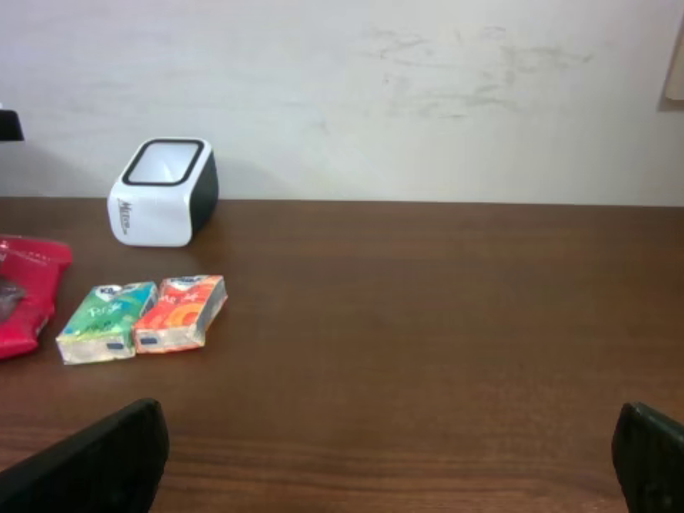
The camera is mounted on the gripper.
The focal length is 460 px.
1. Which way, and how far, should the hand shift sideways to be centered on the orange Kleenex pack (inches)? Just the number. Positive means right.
-6.6
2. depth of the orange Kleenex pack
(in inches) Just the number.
13.7
